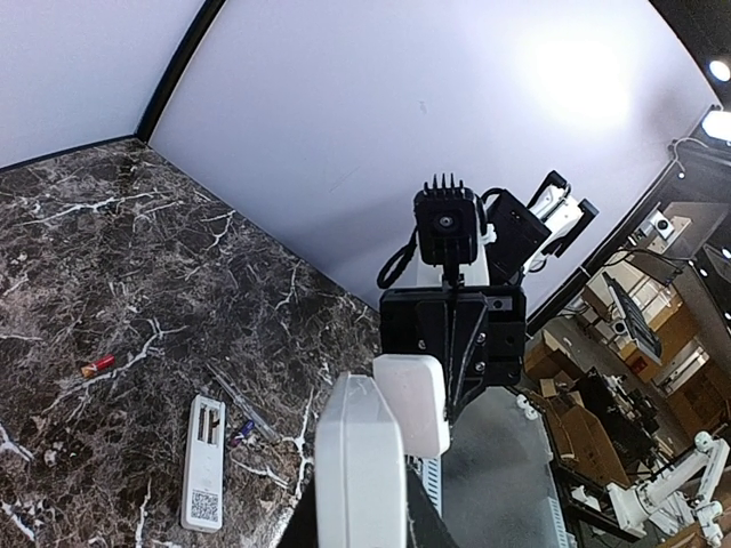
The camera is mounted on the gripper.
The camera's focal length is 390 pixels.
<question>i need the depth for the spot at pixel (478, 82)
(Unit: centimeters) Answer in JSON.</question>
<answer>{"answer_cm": 68.1}</answer>
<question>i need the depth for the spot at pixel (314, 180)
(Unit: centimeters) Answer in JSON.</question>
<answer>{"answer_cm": 81.6}</answer>
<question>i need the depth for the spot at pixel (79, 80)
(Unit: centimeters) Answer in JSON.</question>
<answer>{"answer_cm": 49.6}</answer>
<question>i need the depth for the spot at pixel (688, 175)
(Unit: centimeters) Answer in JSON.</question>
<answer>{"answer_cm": 63.1}</answer>
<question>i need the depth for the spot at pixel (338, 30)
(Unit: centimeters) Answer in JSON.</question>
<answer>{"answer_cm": 67.7}</answer>
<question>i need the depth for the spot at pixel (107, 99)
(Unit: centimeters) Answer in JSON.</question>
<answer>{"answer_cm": 60.7}</answer>
